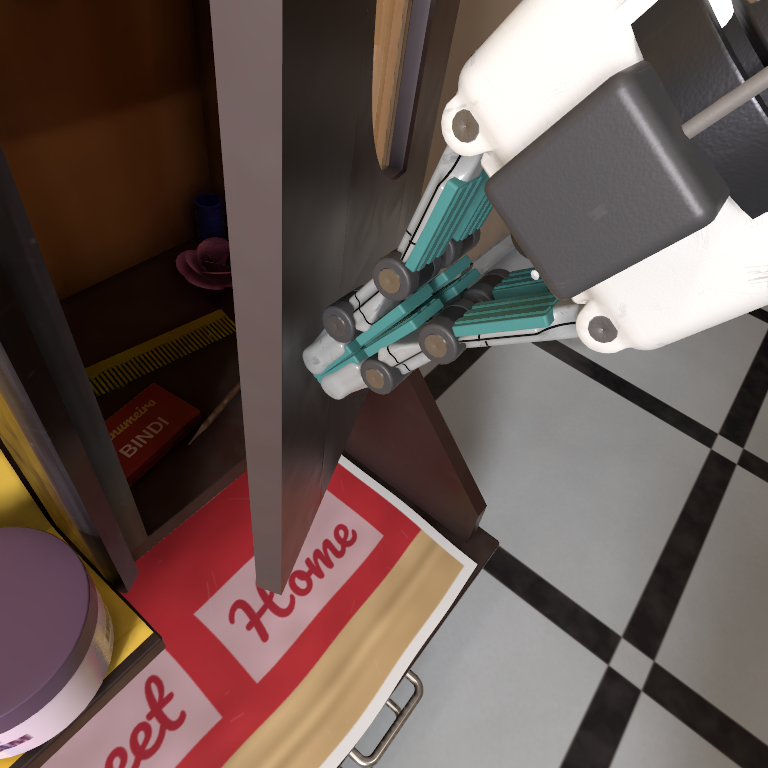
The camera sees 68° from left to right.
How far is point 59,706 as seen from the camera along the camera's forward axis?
286mm

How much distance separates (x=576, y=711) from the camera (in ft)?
2.869

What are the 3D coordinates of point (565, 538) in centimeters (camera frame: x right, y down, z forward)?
(33.9, 28.9, 107.0)

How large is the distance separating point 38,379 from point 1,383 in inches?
0.51

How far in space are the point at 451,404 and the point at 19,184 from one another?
93.9 cm

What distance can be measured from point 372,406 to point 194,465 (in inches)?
9.33

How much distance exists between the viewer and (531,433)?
122.8cm

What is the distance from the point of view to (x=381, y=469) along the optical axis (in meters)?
0.686

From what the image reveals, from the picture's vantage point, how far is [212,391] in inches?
18.88

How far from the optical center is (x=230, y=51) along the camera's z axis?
5.21 inches

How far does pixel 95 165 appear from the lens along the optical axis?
0.481 meters

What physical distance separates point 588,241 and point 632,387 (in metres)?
1.366

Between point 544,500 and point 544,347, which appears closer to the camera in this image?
point 544,500

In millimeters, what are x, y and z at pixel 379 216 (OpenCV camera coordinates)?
(-2, -88, 301)

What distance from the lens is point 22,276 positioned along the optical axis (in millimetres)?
215

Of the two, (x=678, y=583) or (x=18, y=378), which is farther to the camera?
(x=678, y=583)

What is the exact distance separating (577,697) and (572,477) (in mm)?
414

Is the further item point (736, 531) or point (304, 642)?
point (736, 531)

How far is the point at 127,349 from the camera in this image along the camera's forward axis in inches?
19.59

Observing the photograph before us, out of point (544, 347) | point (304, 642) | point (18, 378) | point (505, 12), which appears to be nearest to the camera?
point (18, 378)

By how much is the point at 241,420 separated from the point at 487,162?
0.358 m

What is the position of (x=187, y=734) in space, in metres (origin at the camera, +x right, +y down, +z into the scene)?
(-0.171, 0.305, 0.497)

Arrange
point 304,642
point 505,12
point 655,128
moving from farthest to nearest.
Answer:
point 505,12, point 304,642, point 655,128
